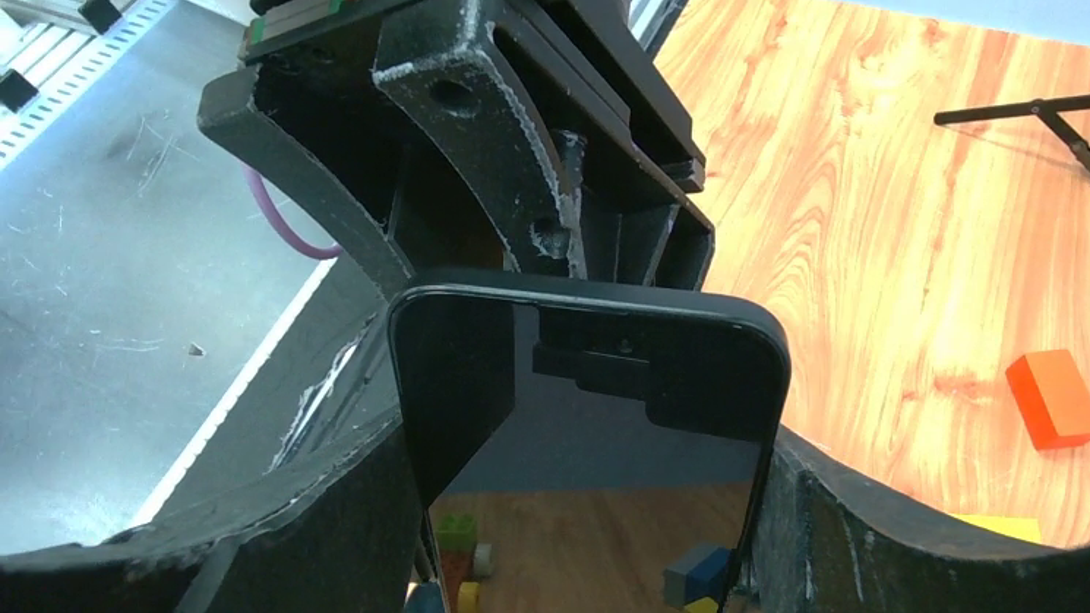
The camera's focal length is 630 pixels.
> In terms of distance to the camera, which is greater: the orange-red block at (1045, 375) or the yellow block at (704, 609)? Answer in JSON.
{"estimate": "orange-red block"}
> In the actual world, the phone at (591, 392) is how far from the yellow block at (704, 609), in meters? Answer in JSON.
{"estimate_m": 0.061}
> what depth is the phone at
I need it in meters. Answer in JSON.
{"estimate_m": 0.110}
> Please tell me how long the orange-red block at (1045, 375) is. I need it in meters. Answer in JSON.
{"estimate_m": 0.053}
